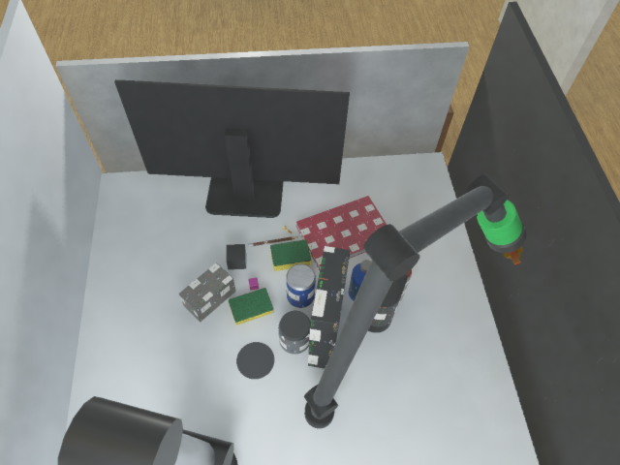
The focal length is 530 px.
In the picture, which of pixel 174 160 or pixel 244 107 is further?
pixel 174 160

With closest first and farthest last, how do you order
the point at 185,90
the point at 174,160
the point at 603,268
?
the point at 603,268
the point at 185,90
the point at 174,160

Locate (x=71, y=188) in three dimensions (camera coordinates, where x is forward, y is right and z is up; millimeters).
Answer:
(1363, -610, 113)

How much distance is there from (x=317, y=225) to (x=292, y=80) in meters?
0.410

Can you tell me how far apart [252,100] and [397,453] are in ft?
2.908

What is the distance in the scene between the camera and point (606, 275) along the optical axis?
978 mm

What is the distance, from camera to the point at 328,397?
43.07 inches

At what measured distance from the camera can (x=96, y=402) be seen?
0.644 meters

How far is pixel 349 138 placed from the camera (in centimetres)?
171.4

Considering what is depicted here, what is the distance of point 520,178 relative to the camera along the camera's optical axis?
4.205 ft

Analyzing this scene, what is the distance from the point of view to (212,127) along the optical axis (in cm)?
136.1

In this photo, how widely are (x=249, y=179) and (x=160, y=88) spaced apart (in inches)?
13.87

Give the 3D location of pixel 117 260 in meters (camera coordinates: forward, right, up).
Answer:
(1.463, -0.527, -0.076)

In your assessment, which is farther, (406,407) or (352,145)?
(352,145)

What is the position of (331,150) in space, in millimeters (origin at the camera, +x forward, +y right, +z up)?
(1413, 58, 216)

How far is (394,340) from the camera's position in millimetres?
1356

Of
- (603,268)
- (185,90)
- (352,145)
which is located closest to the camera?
(603,268)

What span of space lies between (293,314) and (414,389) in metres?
0.345

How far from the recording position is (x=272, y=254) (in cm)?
144.6

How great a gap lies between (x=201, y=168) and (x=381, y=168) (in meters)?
0.550

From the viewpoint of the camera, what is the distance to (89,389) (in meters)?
1.270

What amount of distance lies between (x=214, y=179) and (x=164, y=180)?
0.154 metres

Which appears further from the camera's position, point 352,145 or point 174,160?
point 352,145
